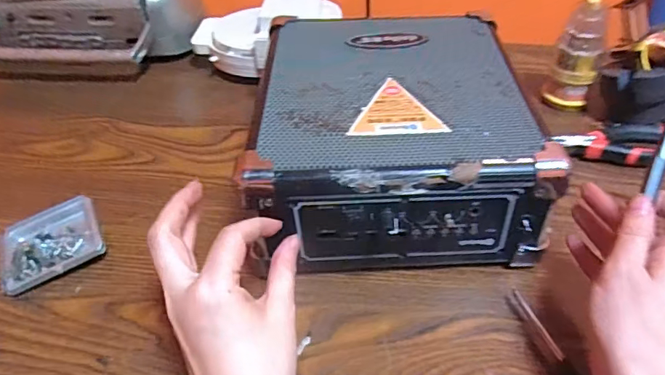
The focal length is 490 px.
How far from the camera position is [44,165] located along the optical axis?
18.62 inches

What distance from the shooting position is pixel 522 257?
35.8cm

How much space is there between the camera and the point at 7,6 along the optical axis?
571 mm

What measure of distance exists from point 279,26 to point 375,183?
8.77 inches

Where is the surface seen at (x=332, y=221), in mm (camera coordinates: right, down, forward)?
(1, 23, 330)

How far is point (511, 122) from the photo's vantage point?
337mm

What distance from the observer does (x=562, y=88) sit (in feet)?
1.647

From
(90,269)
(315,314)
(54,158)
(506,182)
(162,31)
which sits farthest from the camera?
(162,31)

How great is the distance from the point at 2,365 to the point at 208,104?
1.017ft

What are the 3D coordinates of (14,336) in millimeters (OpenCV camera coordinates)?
(-209, 99, 344)

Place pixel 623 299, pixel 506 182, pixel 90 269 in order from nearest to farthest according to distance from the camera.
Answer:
pixel 623 299
pixel 506 182
pixel 90 269

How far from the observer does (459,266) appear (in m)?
0.371

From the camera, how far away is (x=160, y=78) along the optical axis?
59.7 centimetres

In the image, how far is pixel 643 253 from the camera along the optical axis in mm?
254

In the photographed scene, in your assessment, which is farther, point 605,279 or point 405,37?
point 405,37

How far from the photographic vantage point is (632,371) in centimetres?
23.0

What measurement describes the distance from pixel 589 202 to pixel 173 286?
264mm

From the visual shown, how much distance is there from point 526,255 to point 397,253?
100 millimetres

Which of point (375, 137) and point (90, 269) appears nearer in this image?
point (375, 137)

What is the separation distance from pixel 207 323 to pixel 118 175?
0.878 feet

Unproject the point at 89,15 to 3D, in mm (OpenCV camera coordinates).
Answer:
(-260, -184, 568)

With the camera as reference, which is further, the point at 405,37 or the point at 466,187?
the point at 405,37

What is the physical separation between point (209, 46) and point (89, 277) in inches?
11.72
